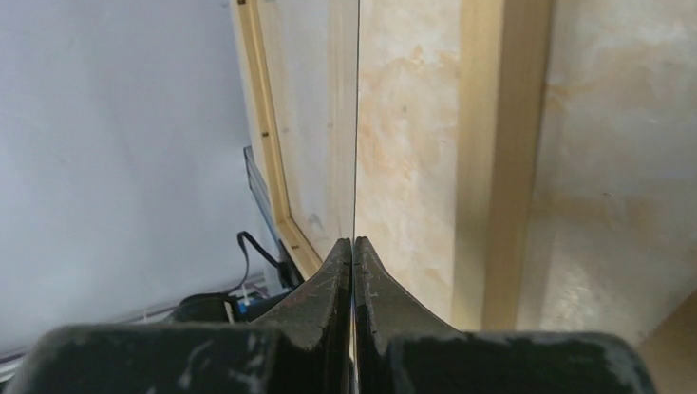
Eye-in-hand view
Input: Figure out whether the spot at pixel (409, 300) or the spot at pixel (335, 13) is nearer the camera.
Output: the spot at pixel (409, 300)
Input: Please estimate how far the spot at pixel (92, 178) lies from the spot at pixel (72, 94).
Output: around 12.2 cm
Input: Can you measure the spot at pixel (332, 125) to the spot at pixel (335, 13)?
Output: around 6.8 cm
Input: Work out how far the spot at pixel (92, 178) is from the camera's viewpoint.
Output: around 57.9 cm
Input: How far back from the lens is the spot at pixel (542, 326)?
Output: around 12.3 cm
